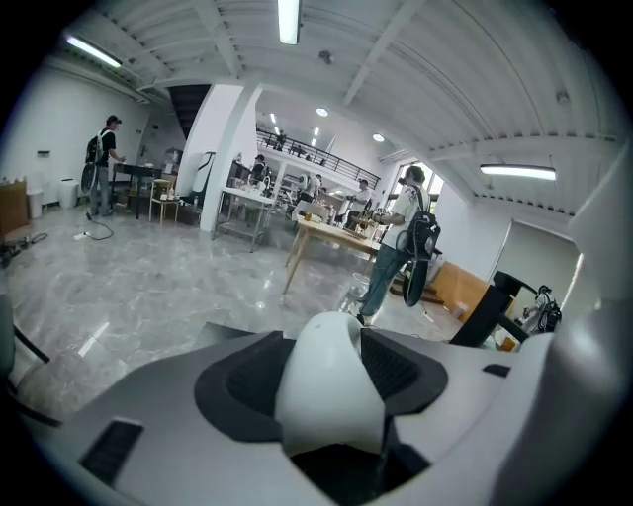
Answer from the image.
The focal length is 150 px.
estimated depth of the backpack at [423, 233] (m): 1.04
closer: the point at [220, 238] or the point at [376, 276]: point at [376, 276]
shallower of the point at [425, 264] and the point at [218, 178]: point at [425, 264]
